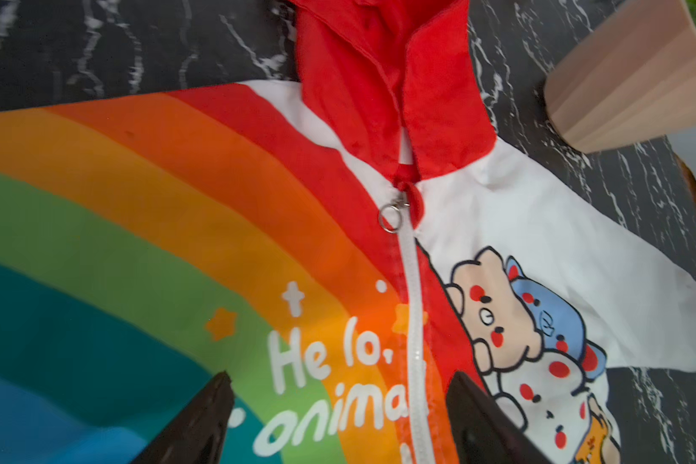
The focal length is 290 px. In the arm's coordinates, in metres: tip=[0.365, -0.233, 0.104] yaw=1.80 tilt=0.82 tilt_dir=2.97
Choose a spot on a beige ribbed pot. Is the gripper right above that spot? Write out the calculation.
Beige ribbed pot: pixel (641, 82)
Where the gripper would land: (294, 357)
Gap right in the image ~ 0.281 m
Gap up in the image ~ 0.202 m
Image right, in the arm's axes = (cos(yaw), sin(yaw)) = (cos(1.80), sin(1.80)) = (-0.227, 0.974)
Image up, in the arm's axes = (-sin(yaw), cos(yaw)) = (-0.974, -0.227)
Move = gap right * image right + gap up * image up = 0.281 * (-0.227, 0.974) + 0.202 * (-0.974, -0.227) = (-0.261, 0.228) m
Goal = tip + move = (0.365, -0.233) + (-0.261, 0.228) = (0.104, -0.005) m
Length of the move = sqrt((-0.261)**2 + 0.228**2) = 0.347 m
Lined up (within 0.02 m)? 0.347 >= 0.02, so no
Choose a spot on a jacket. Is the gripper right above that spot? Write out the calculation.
Jacket: pixel (316, 238)
Where the gripper would land: (294, 357)
Gap right in the image ~ 0.012 m
Gap up in the image ~ 0.066 m
Image right, in the arm's axes = (cos(yaw), sin(yaw)) = (cos(1.80), sin(1.80)) = (-0.227, 0.974)
Image up, in the arm's axes = (-sin(yaw), cos(yaw)) = (-0.974, -0.227)
Move = gap right * image right + gap up * image up = 0.012 * (-0.227, 0.974) + 0.066 * (-0.974, -0.227) = (-0.067, -0.003) m
Goal = tip + move = (0.365, -0.233) + (-0.067, -0.003) = (0.298, -0.236) m
Length of the move = sqrt((-0.067)**2 + (-0.003)**2) = 0.067 m
Lined up (within 0.02 m)? 0.067 >= 0.02, so no
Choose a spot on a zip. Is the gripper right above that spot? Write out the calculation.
Zip: pixel (404, 229)
Where the gripper would land: (294, 357)
Gap right in the image ~ 0.081 m
Gap up in the image ~ 0.079 m
Image right, in the arm's axes = (cos(yaw), sin(yaw)) = (cos(1.80), sin(1.80)) = (-0.227, 0.974)
Image up, in the arm's axes = (-sin(yaw), cos(yaw)) = (-0.974, -0.227)
Move = gap right * image right + gap up * image up = 0.081 * (-0.227, 0.974) + 0.079 * (-0.974, -0.227) = (-0.095, 0.061) m
Goal = tip + move = (0.365, -0.233) + (-0.095, 0.061) = (0.270, -0.172) m
Length of the move = sqrt((-0.095)**2 + 0.061**2) = 0.113 m
Lined up (within 0.02 m)? 0.113 >= 0.02, so no
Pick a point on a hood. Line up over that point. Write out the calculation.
Hood: pixel (381, 45)
Where the gripper would land: (294, 357)
Gap right in the image ~ 0.064 m
Gap up in the image ~ 0.225 m
Image right, in the arm's axes = (cos(yaw), sin(yaw)) = (cos(1.80), sin(1.80)) = (-0.227, 0.974)
Image up, in the arm's axes = (-sin(yaw), cos(yaw)) = (-0.974, -0.227)
Move = gap right * image right + gap up * image up = 0.064 * (-0.227, 0.974) + 0.225 * (-0.974, -0.227) = (-0.234, 0.011) m
Goal = tip + move = (0.365, -0.233) + (-0.234, 0.011) = (0.131, -0.222) m
Length of the move = sqrt((-0.234)**2 + 0.011**2) = 0.234 m
Already lined up (within 0.02 m)? 0.234 >= 0.02, so no
